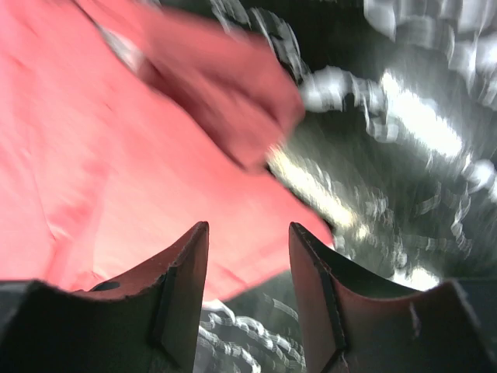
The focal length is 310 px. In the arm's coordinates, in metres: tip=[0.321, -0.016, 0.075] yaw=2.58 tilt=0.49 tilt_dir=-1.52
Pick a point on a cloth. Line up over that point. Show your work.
Cloth: at (119, 157)
Spot straight below the gripper: (277, 175)
Offset right in the picture ~ -0.118 m
Offset up in the picture ~ 0.005 m
Picture right, in the arm's axes = (cos(yaw), sin(yaw)) = (cos(2.58), sin(2.58)) = (-0.846, 0.533)
Picture up, in the arm's axes = (-sin(yaw), cos(yaw)) = (-0.533, -0.846)
Move = offset right * picture right + offset up * picture up = -0.118 * (-0.846, 0.533) + 0.005 * (-0.533, -0.846) = (0.097, -0.067) m
Goal = tip + move = (0.321, -0.016) + (0.097, -0.067) = (0.418, -0.083) m
Length of the move = sqrt(0.097**2 + (-0.067)**2) = 0.118 m
Lined up before moving (within 0.02 m)? 0.118 >= 0.02, so no
